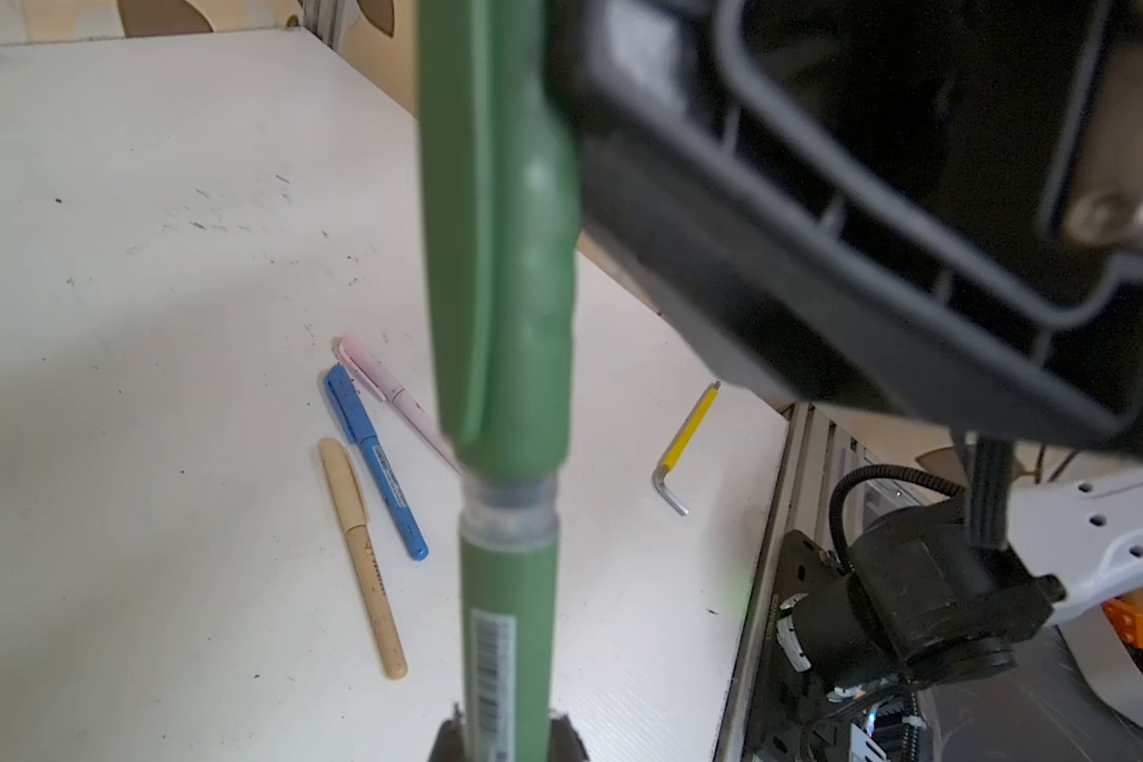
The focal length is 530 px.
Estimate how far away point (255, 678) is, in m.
0.252
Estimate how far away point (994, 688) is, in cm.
46.5
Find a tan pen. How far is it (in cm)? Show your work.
Pixel: (334, 457)
Edge pixels: (330, 439), (402, 677)
Span in pixels = √((402 - 330)² + (677 - 439)²) = 249 px
True span ≈ 13.8 cm
Depth = focal length · true span / span in pixels = 530 · 13.8 / 249 = 29.4 cm
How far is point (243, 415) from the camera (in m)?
0.324
